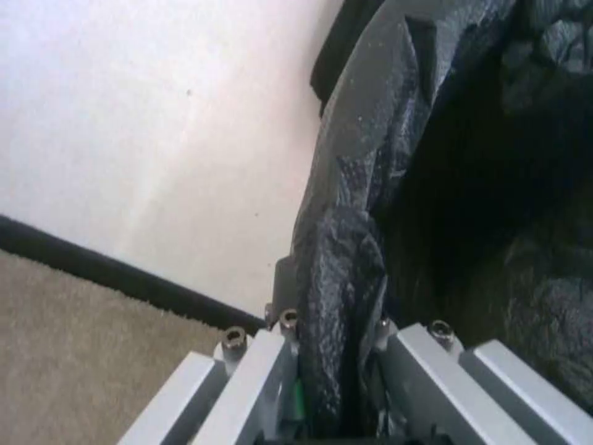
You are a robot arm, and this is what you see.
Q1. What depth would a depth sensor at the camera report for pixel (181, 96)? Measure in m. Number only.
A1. 0.351

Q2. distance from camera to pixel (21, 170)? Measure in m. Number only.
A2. 0.398

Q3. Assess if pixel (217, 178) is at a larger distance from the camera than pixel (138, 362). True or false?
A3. false

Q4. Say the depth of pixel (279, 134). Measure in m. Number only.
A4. 0.385

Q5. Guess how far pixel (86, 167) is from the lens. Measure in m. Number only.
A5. 0.401

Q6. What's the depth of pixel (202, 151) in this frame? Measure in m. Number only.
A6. 0.394

